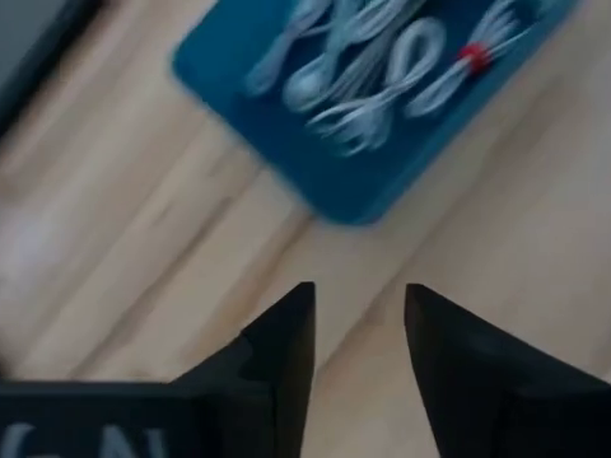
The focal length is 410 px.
Query: How far does the tray at (351,186) sit from the gripper fingertips? A rough figure will do. Don't use digits.
Result: twenty-one centimetres
